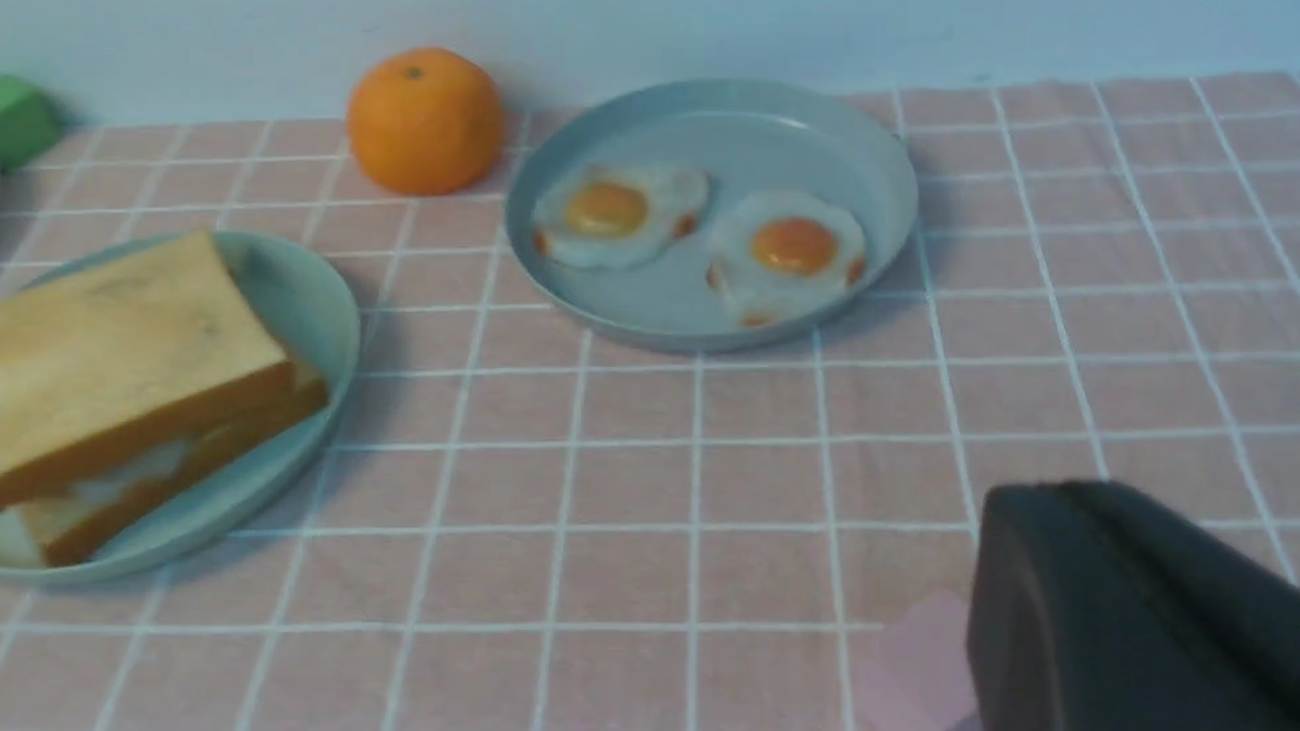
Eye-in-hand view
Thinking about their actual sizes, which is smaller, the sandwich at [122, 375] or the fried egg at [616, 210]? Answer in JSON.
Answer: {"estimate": "fried egg"}
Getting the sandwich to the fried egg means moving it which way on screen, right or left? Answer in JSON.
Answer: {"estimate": "right"}
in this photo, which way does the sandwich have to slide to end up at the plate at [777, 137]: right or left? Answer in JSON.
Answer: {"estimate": "right"}
